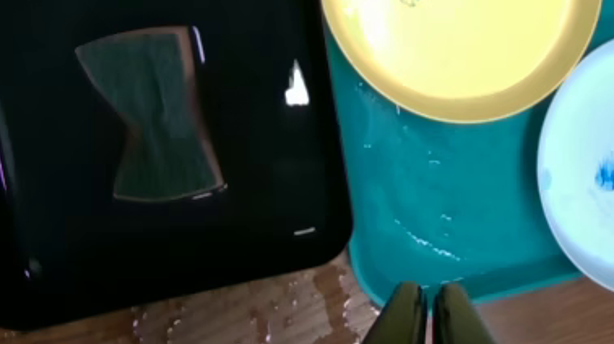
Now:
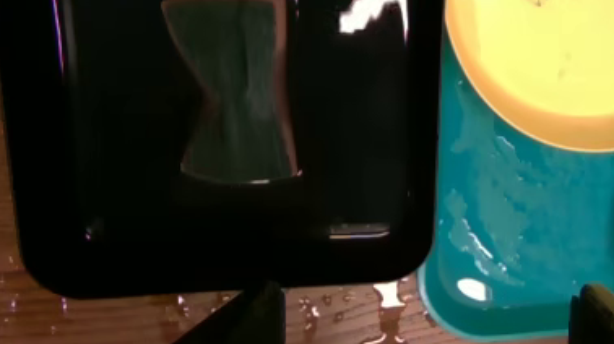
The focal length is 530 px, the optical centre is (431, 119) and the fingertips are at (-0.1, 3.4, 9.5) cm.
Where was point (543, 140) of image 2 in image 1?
[442, 119]
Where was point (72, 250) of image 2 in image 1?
[17, 289]
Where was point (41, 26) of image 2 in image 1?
out of view
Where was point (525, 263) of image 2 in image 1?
[453, 238]
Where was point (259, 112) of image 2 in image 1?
[177, 132]
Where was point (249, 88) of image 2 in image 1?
[165, 111]
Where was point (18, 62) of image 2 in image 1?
out of view
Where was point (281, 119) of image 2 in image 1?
[200, 135]
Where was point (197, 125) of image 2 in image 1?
[123, 153]
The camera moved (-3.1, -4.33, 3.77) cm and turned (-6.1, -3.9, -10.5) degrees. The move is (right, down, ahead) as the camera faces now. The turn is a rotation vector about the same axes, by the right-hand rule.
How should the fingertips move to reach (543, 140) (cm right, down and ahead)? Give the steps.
In image 1: (442, 119)
Lens distortion: small
Corrected for the turn = (442, 119) rotated by (6.1, 3.9, 10.5) degrees = (483, 68)
Shift in y = 68 − 140 = -72 px
Pixels from centre = 68 − 119 = -51 px
Depth = (focal length × move down − pixels from centre × move ahead) / shift = (530 × (-4.33) − (-51) × 3.77) / (-72) = (-2294.9 − (-192.27)) / (-72) = -2102.63 / (-72) = 29.2 cm
Right of the camera = (x − centre x) × depth / focal length = (543 − 431) × 29.2 / 530 = 6.2 cm
Down from the camera = (y − centre y) × depth / focal length = (140 − 119) × 29.2 / 530 = 1.2 cm
Offset = (right, down, depth) − fingertips = (6.2, 1.2, 29.2) − (-0.1, 3.4, 9.5) = (6.3, -2.2, 19.7) cm
Between the fingers? no
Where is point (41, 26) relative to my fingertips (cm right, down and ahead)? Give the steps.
In image 1: out of view, so can't triangulate
Depth by eye ≈ 23.8 cm
Right of the camera ≈ -17.8 cm
Down from the camera ≈ -4.2 cm
Offset = (right, down, depth) − fingertips = (-17.8, -4.2, 23.8) − (-0.1, 3.4, 9.5) = (-17.7, -7.6, 14.3) cm
Between the fingers? no
